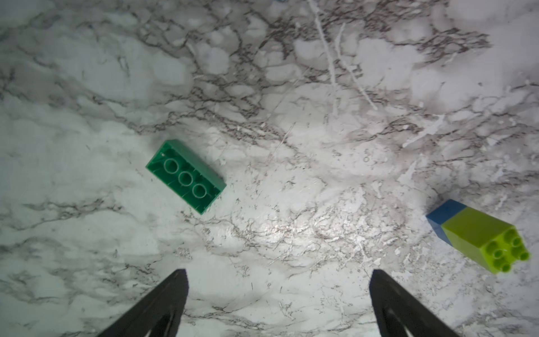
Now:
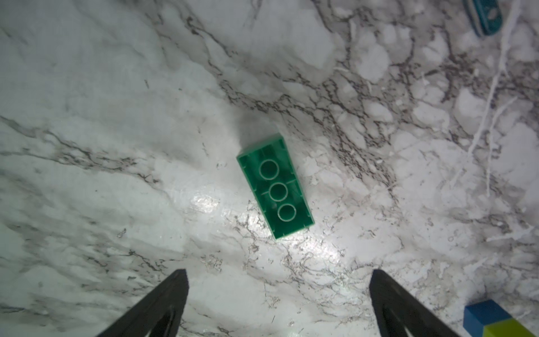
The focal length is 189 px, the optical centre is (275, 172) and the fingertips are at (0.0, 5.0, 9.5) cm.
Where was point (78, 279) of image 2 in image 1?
[103, 298]
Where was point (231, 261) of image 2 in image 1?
[195, 248]
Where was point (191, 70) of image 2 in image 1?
[108, 126]
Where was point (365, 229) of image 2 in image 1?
[284, 181]
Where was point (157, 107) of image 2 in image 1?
[99, 159]
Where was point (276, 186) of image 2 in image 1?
[182, 175]
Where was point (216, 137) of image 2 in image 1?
[142, 161]
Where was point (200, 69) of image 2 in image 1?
[113, 123]
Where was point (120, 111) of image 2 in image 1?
[81, 171]
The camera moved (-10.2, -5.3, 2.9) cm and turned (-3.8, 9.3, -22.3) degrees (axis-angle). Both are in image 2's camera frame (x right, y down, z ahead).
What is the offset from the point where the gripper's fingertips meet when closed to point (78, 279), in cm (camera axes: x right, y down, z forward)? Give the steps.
Same point in image 1: (103, 298)
Lens distortion: small
Without the rotation = (103, 298) rotated by (3.8, -9.3, 22.3) degrees = (2, 212)
Disparity in x = 2 - 78 = -76 px
Pixels from centre = 2 - 275 = -273 px
Depth = (focal length * move right - pixels from centre * move ahead) / disparity = (189 * (-10.2) - (-273) * 2.9) / (-76) = (-1927.8 - (-791.7)) / (-76) = -1136.1 / (-76) = 14.9 cm
Right of the camera: about -15.6 cm
Down from the camera: about 7.9 cm
Offset = (right, down, depth) - fingertips = (-15.6, 7.9, 14.9) - (0.0, 5.0, 9.5) = (-15.6, 2.9, 5.4) cm
Is that point where the fingertips would close? no
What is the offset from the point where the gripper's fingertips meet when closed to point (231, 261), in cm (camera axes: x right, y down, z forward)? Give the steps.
Same point in image 1: (195, 248)
Lens distortion: small
Without the rotation = (195, 248) rotated by (3.8, -9.3, 22.3) degrees = (135, 196)
Disparity in x = 135 - 231 = -96 px
Pixels from centre = 135 - 275 = -140 px
Depth = (focal length * move right - pixels from centre * move ahead) / disparity = (189 * (-10.2) - (-140) * 2.9) / (-96) = (-1927.8 - (-406)) / (-96) = -1521.8 / (-96) = 15.9 cm
Right of the camera: about -3.7 cm
Down from the camera: about 7.0 cm
Offset = (right, down, depth) - fingertips = (-3.7, 7.0, 15.9) - (0.0, 5.0, 9.5) = (-3.7, 2.0, 6.4) cm
Is that point where the fingertips would close? no
